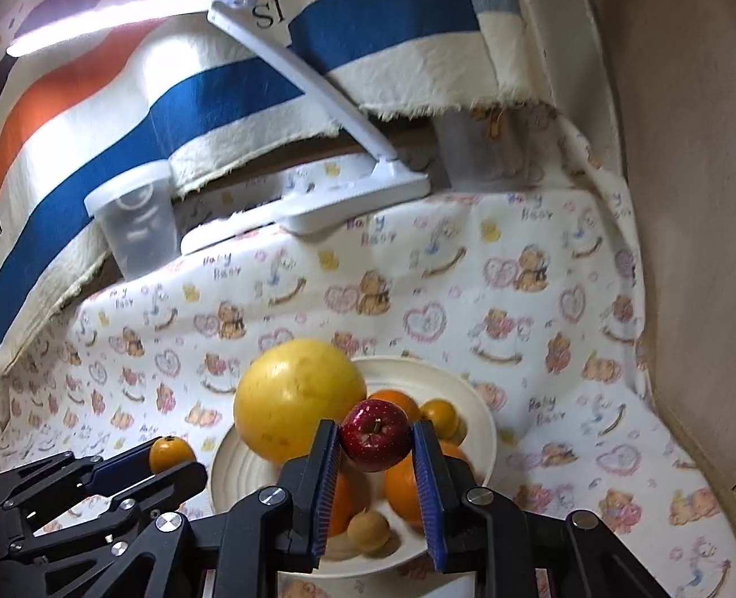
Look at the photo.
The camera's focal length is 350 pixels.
Q: Need to know the nearer one: the small red apple at column 375, row 433 or the spot at pixel column 583, row 92.
A: The small red apple at column 375, row 433.
Q: Measure the straight-line distance from the small red apple at column 375, row 433 to the spot at pixel column 147, row 429. (in centimetres) A rough figure will do.
A: 32 centimeters.
Q: Estimate depth: the spot at pixel column 459, row 253. (in centimetres) A rough figure will do.
A: 27 centimeters.
Q: How far back is the spot at pixel column 147, row 429 relative to the spot at pixel column 428, row 438, as seen by the camera (centimetres)? A rough figure will do.
A: 20 centimeters.
Q: For the log: distance between the spot at pixel column 362, row 210 and the spot at pixel column 583, row 92 (centimetres)? A rough figure will do.
A: 24 centimeters.
Q: What distance is there between the spot at pixel column 247, row 474 and the spot at pixel column 507, row 428 (centimetres)? A rough figure will do.
A: 20 centimeters.
